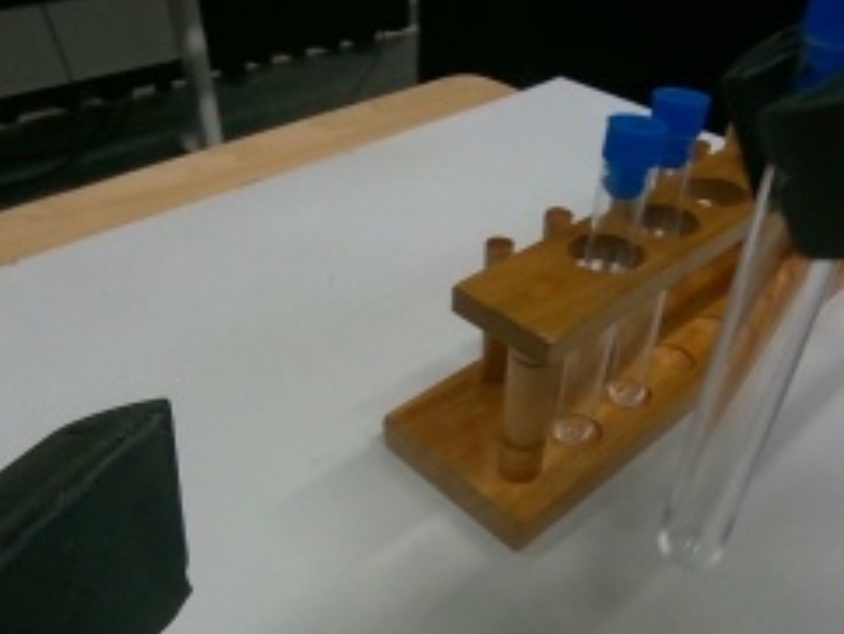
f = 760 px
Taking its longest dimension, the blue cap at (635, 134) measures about 0.02 meters.
